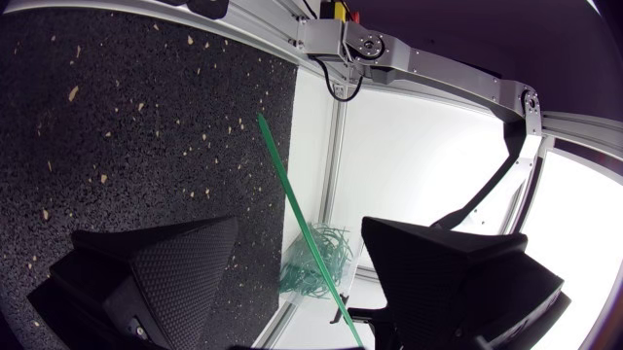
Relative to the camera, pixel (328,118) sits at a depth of 66.2 cm.
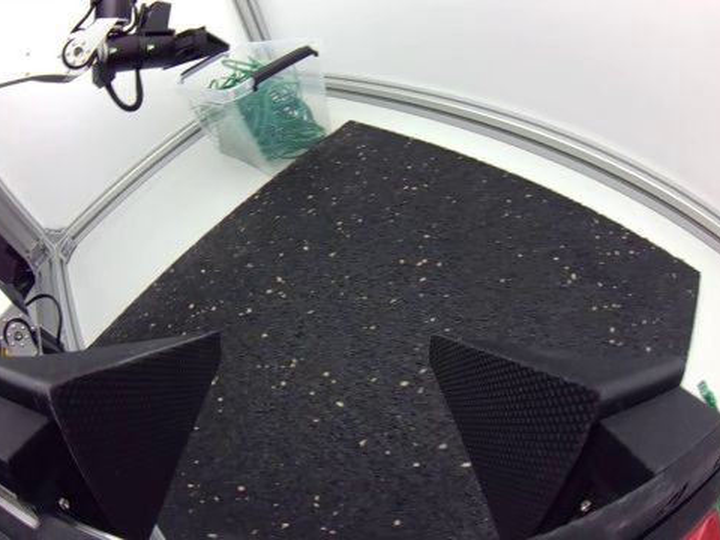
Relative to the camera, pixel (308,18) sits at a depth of 57.7 cm.
